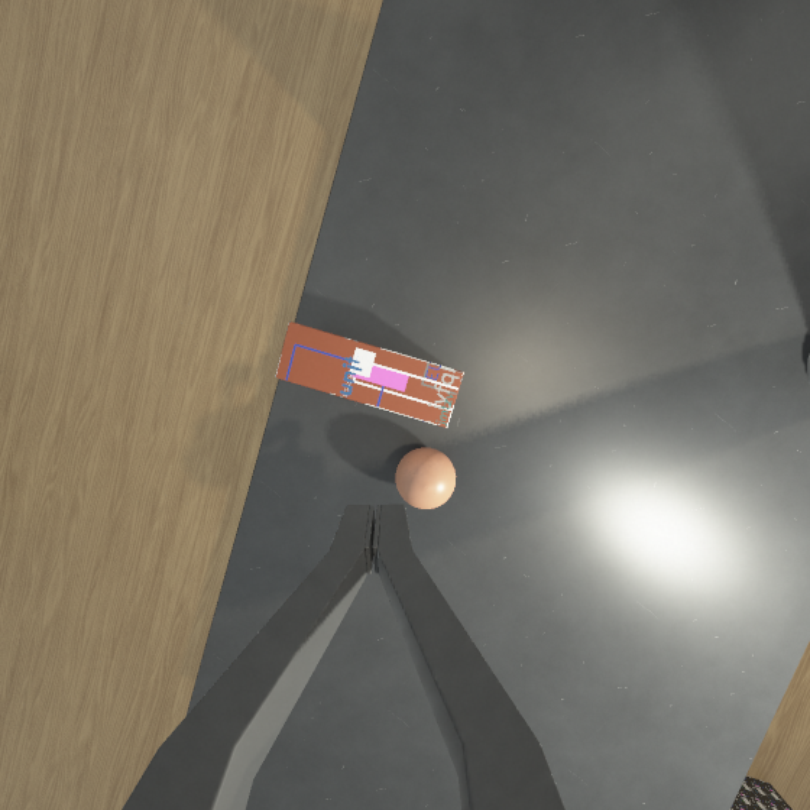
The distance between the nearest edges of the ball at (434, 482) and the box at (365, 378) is 27mm.
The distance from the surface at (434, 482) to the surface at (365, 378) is 107mm.
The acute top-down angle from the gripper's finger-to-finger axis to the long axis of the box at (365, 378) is 17 degrees.
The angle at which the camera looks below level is 84 degrees.
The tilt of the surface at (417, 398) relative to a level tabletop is 0 degrees.
